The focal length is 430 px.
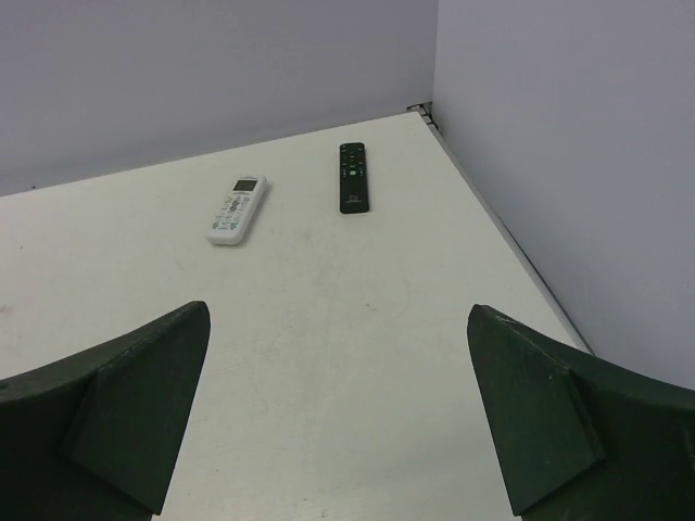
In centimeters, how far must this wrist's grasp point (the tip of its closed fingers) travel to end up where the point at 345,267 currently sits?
35.8

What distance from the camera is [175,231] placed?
57.8 centimetres

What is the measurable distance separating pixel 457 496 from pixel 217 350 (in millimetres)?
266

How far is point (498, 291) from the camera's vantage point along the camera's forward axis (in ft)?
1.518

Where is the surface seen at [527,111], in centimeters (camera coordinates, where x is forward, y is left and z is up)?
(47.3, -20.2, 16.5)

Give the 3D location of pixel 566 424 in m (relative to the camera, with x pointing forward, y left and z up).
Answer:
(0.084, -0.044, -0.033)

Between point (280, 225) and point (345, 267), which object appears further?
point (280, 225)

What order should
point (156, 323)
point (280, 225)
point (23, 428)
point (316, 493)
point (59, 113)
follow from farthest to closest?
point (59, 113) → point (280, 225) → point (316, 493) → point (156, 323) → point (23, 428)

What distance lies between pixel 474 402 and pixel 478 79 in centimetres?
42.0

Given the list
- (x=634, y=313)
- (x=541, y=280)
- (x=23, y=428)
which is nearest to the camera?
(x=23, y=428)

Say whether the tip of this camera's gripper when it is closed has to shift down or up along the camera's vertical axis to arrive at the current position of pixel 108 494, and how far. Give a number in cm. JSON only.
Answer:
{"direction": "down", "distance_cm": 2.9}

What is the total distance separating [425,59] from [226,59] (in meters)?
0.322

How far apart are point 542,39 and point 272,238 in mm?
372

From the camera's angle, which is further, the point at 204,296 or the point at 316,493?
the point at 204,296

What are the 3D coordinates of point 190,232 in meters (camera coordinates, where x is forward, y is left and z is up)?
(0.574, 0.208, 0.035)

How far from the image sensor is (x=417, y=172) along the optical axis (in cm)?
61.4

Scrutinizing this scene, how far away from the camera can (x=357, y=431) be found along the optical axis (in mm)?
377

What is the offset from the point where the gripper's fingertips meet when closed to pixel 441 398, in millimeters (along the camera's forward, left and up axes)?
(240, -91, -109)

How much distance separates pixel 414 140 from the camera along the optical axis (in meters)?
0.668

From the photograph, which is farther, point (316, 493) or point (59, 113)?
point (59, 113)

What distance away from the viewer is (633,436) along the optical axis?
65mm

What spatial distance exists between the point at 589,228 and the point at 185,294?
17.37 inches

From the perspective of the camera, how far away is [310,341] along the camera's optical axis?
0.444 meters

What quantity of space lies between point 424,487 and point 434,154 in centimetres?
45.7

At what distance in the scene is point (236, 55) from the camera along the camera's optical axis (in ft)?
2.090

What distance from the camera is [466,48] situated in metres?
0.587

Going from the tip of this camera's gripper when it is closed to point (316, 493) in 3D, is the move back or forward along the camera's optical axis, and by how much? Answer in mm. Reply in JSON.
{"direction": "forward", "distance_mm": 198}
